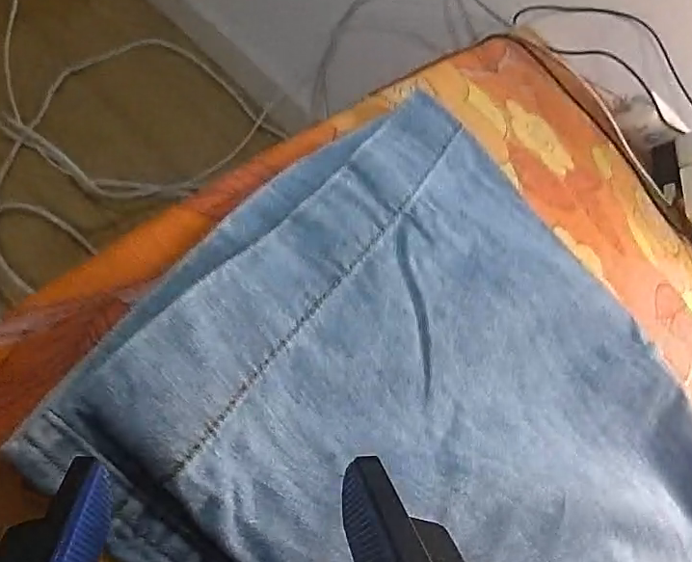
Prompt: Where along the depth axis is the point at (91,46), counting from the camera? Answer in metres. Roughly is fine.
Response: It's about 0.69 metres away.

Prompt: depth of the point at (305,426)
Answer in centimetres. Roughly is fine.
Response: Somewhere near 16 centimetres.

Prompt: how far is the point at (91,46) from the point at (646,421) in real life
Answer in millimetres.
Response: approx 739 millimetres

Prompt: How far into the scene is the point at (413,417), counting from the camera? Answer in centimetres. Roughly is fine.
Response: It's roughly 18 centimetres from the lens.

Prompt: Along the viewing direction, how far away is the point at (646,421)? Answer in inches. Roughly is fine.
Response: It's 10 inches away.

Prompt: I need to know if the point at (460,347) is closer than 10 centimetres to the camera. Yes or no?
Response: No

